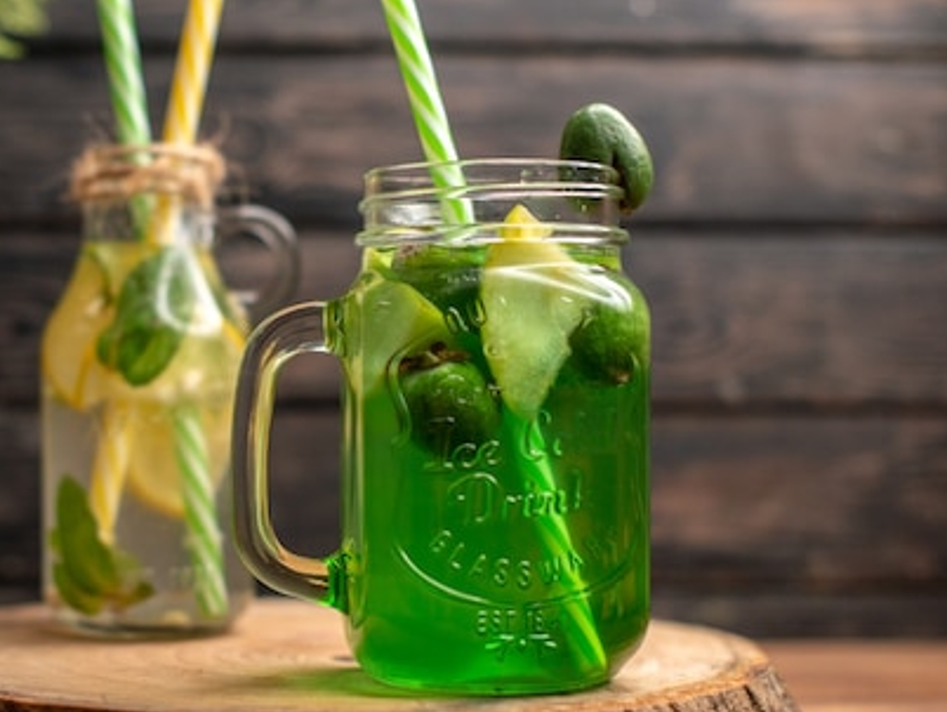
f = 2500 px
How much distance separates the camera from the lime slice in jar @ x=528, y=310 in centimeters?
About 61.0 cm.
How wide does the glass bottle @ x=149, y=394 measure in centimeters?
About 5.3 cm.
Roughly how long would you say the twine tied around bottle @ x=147, y=173 is in centimeters?
About 4.5 cm.
Is the lime slice in jar @ x=528, y=310 small enough across to fit a 4.3 cm opening? Reply YES or NO.
YES.
What is the true 3D distance from the lime slice in jar @ x=528, y=310 to the green straw @ x=140, y=133 in centimeters?
About 17.5 cm.
